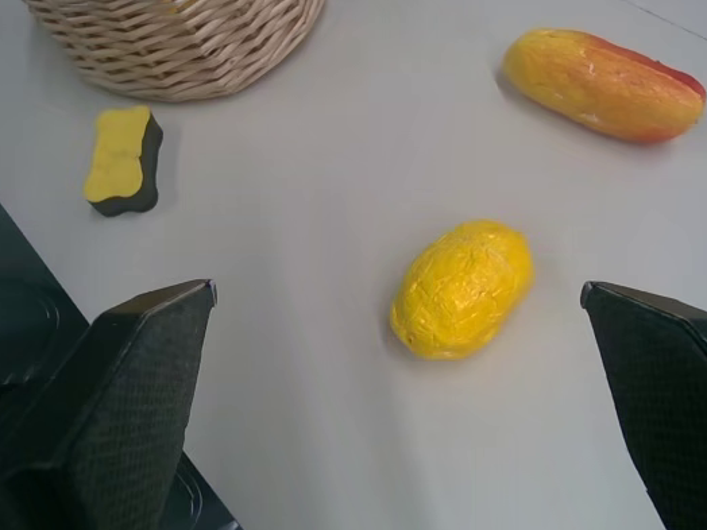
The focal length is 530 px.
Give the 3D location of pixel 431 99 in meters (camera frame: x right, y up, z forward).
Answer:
(0.053, 0.114, 0.363)

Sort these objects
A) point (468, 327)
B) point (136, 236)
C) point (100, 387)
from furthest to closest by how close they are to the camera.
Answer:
point (136, 236) > point (468, 327) > point (100, 387)

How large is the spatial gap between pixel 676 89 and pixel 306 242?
223mm

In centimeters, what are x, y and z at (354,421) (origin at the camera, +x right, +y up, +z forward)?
(0.0, -7.9, 27.1)

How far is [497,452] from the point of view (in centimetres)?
25.5

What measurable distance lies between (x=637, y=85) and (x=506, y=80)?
0.098 m

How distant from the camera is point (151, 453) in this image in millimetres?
74

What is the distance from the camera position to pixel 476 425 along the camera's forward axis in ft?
0.861

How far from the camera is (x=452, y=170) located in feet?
1.095

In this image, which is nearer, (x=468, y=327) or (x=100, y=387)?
(x=100, y=387)

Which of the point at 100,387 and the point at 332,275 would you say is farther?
the point at 332,275

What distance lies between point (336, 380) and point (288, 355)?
0.100 ft

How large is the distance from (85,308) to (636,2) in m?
0.444

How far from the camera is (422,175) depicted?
13.15 inches

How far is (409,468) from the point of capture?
25.7 centimetres

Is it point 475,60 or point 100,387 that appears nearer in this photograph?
point 100,387

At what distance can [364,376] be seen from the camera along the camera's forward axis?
0.281 m

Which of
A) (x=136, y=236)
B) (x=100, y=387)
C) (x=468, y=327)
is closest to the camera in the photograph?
(x=100, y=387)

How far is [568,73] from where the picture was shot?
11.93 inches

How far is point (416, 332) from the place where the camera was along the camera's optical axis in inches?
9.69

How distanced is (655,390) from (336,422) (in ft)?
0.686

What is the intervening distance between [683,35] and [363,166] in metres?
0.253

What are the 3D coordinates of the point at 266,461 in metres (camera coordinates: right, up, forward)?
(-0.043, -0.098, 0.267)
